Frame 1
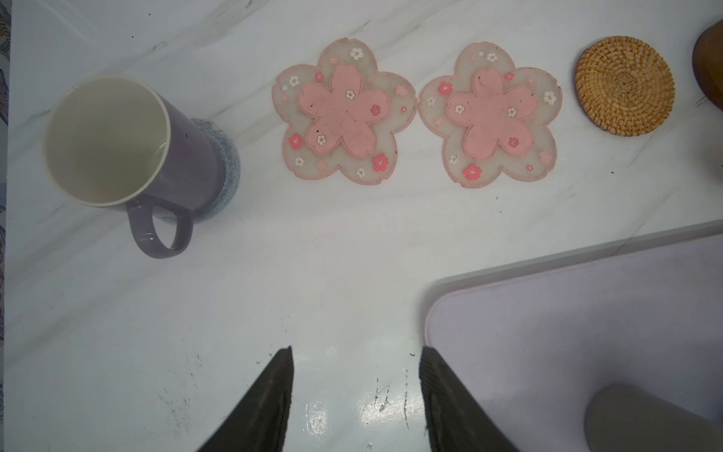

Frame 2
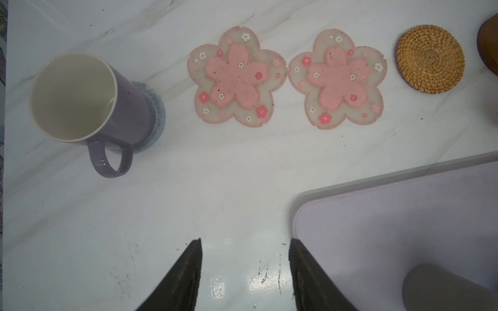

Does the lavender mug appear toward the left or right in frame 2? Left
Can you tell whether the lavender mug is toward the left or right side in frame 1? Left
